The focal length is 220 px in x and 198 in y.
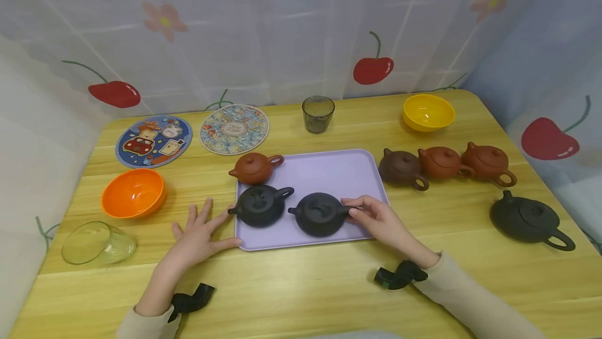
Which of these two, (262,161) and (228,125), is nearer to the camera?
(262,161)

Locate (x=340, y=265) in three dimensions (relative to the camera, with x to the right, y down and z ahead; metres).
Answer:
(0.073, 0.188, 0.394)

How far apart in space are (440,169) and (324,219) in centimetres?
26.2

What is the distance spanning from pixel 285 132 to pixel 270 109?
9.9cm

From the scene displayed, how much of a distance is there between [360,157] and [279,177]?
188mm

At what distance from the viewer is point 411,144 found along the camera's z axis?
0.525 meters

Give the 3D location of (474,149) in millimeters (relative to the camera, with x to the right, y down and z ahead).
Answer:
(356, -45, 455)

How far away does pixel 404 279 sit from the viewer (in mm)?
347

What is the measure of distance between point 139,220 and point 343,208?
40.8 cm

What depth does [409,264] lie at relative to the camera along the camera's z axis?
348mm

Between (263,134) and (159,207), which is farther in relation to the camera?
(263,134)

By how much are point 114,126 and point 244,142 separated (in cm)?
35.8

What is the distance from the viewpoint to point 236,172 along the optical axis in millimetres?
448

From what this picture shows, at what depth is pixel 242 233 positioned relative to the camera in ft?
1.406

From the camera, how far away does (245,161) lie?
44.1cm

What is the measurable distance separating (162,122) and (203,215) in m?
0.332

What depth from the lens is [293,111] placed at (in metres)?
0.613

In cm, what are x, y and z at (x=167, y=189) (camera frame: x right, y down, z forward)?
(-28.9, 5.0, 49.3)

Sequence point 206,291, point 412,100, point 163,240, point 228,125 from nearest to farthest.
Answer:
point 206,291 → point 163,240 → point 412,100 → point 228,125

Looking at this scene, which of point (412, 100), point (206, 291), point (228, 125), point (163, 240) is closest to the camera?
point (206, 291)

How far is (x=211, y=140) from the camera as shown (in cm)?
55.3

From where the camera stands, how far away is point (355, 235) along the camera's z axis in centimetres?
41.7

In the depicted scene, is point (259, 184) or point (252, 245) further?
point (259, 184)
